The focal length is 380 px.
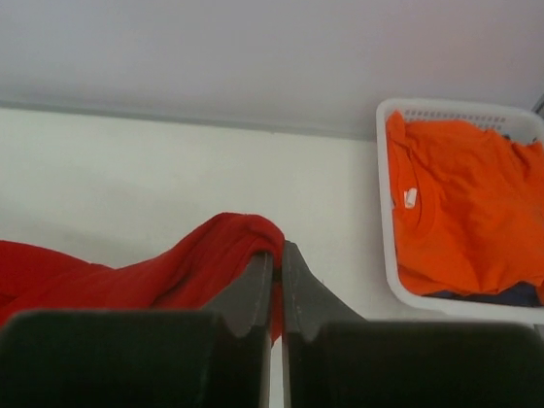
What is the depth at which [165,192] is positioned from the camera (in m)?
0.634

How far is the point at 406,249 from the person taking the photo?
46.9cm

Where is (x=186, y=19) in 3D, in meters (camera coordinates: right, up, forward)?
(-0.132, 0.284, 0.585)

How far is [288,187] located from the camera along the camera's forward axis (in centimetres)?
64.1

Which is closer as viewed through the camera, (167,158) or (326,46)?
(326,46)

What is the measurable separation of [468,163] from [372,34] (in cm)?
23.8

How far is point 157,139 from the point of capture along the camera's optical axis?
2.306 ft

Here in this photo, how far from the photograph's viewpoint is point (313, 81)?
644 mm

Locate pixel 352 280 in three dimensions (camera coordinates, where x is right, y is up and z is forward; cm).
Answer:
(11.6, -11.0, 54.6)

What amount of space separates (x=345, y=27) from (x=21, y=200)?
586 mm

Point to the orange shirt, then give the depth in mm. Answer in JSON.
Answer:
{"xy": [462, 201], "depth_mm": 519}

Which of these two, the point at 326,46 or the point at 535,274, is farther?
the point at 326,46

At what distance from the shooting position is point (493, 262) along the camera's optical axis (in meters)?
0.457

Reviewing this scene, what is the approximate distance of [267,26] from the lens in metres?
0.575

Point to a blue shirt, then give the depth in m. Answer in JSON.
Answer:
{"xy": [512, 297], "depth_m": 0.457}

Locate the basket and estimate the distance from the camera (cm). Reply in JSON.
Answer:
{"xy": [471, 310], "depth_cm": 41.7}

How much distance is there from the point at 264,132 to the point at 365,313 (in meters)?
0.372

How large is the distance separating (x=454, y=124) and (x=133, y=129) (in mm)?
562

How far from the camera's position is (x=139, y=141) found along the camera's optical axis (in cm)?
70.0

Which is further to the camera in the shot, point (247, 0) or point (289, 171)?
point (289, 171)
